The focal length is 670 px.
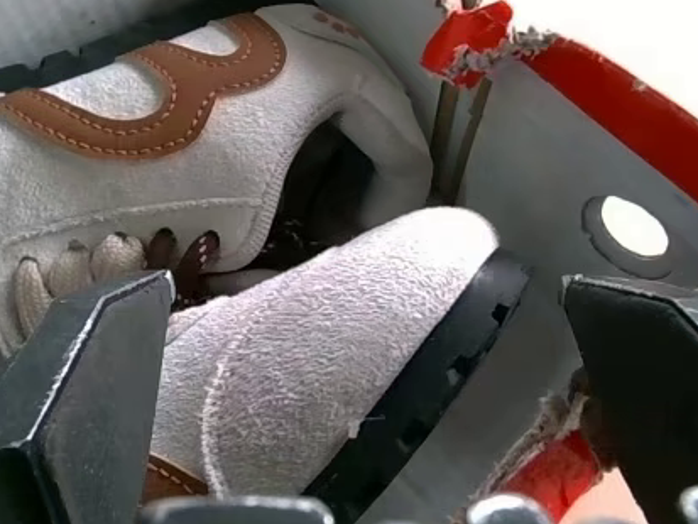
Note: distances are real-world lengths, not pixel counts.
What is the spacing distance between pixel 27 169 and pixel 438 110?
0.10 metres

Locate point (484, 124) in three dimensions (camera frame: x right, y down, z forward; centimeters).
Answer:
(3.2, -3.2, 15.7)

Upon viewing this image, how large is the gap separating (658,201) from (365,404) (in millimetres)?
68

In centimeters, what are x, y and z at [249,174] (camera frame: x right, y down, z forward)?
(-2.2, -1.9, 14.8)

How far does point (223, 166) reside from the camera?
147 millimetres

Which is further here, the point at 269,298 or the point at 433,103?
the point at 433,103

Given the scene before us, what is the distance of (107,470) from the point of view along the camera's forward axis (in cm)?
7.2

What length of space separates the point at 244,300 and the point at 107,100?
2.38 inches

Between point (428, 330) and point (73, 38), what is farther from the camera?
point (73, 38)

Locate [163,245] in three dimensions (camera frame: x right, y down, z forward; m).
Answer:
(-0.041, -0.004, 0.147)

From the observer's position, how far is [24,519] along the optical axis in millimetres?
60

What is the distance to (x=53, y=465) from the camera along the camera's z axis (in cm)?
5.9

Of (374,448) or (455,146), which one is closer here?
(374,448)

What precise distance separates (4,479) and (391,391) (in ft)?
0.23

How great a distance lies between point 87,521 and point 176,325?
55mm

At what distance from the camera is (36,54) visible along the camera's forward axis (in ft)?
0.54

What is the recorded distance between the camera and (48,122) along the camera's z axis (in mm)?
141

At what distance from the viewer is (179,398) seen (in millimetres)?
109

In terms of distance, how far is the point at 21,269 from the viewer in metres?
0.14

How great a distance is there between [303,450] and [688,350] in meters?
0.06

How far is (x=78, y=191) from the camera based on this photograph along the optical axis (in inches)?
5.56
